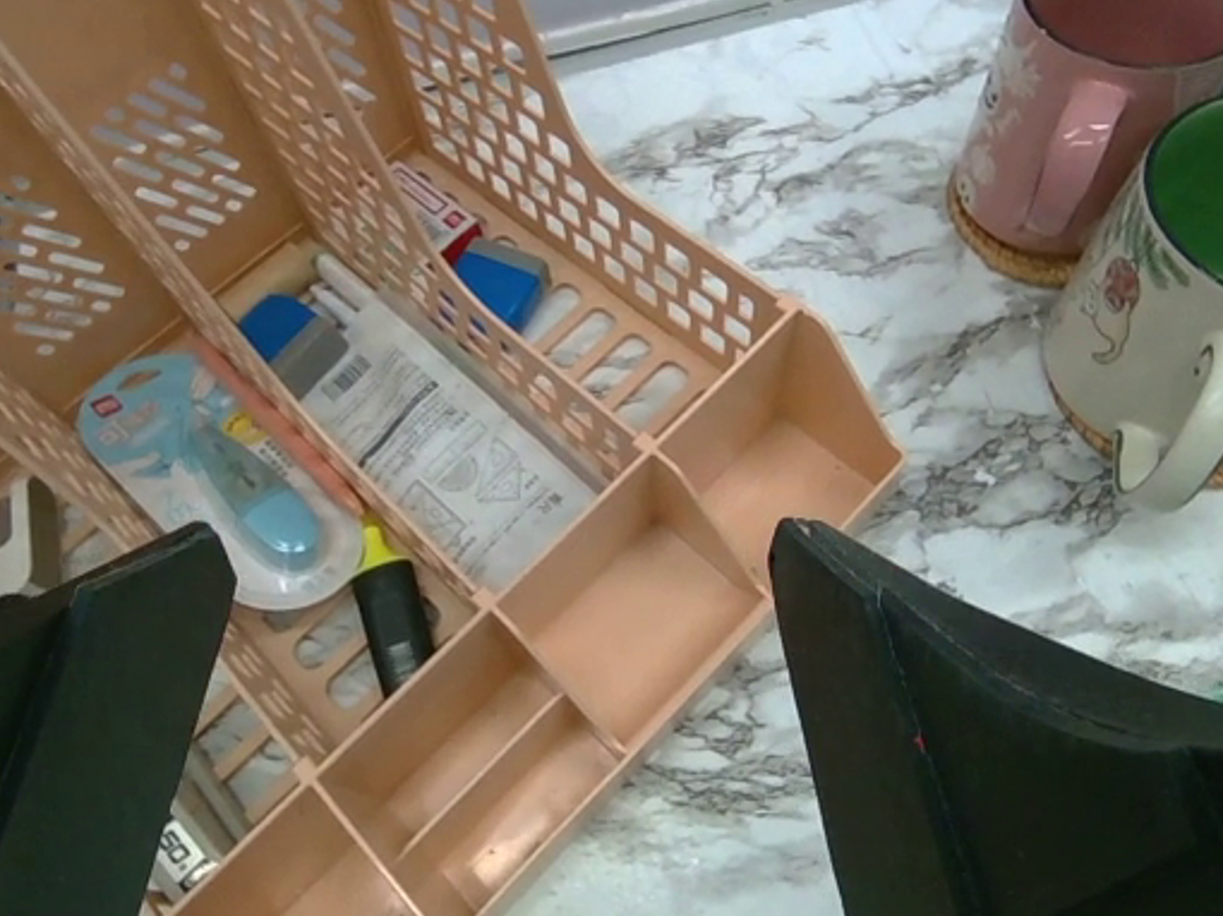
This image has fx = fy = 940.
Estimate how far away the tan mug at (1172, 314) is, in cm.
34.3
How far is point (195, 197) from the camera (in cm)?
44.6
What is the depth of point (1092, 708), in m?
0.073
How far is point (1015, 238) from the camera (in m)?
0.436
